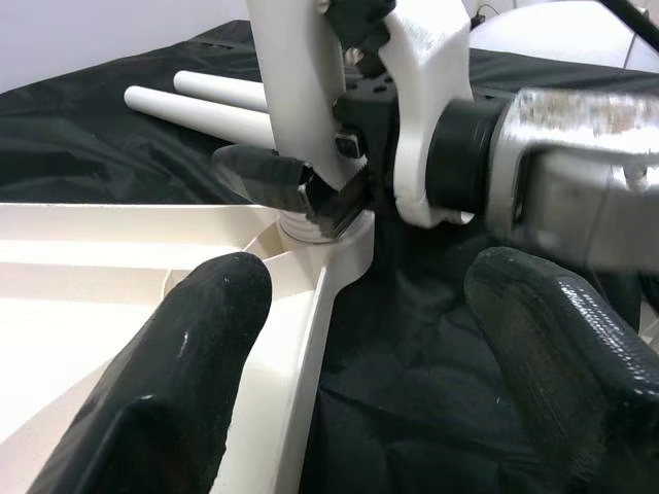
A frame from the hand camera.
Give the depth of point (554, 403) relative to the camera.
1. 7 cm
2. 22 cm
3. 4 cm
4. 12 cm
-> 1
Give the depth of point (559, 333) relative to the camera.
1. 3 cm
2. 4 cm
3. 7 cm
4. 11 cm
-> 3
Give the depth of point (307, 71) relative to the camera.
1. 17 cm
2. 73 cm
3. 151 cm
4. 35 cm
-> 1
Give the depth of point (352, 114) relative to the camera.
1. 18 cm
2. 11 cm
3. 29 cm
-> 1
